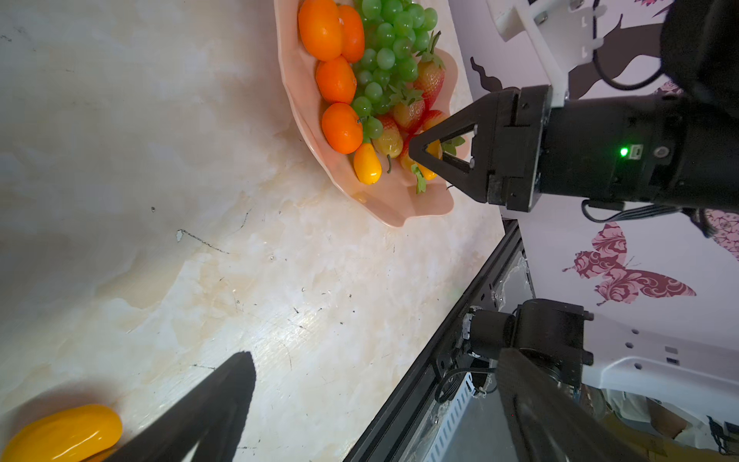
For the small orange fruit near x=342, y=130, the width is 3 cm.
